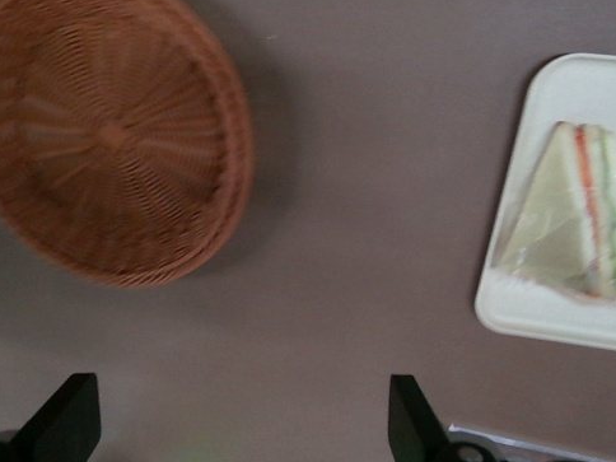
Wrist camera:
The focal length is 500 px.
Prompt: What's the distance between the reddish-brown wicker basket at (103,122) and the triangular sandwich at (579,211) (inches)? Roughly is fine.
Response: 18 in

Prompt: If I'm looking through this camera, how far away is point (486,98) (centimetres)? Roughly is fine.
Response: 43 cm

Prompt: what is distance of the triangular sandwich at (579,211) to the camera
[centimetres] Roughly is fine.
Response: 45 cm

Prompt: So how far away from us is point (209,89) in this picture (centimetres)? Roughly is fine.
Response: 44 cm

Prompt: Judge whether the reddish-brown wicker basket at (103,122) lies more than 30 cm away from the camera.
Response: yes

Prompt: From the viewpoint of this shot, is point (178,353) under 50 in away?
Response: yes

